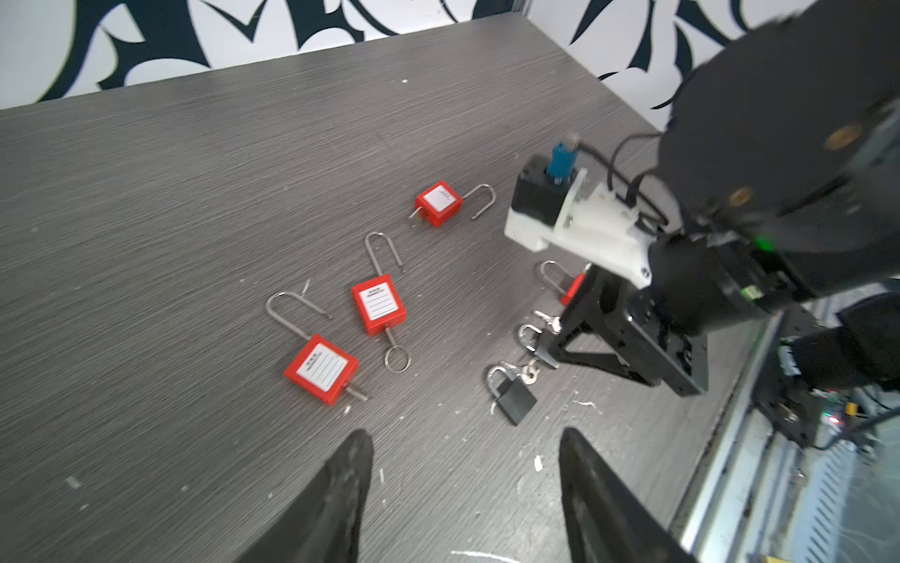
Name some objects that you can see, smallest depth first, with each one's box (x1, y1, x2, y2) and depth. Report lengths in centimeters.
1. red padlock: [266, 291, 368, 406], 26.5 cm
2. red padlock: [352, 232, 411, 373], 30.1 cm
3. black padlock: [487, 365, 536, 426], 30.2 cm
4. small metal key: [498, 358, 540, 385], 32.7 cm
5. red padlock: [410, 181, 496, 227], 37.8 cm

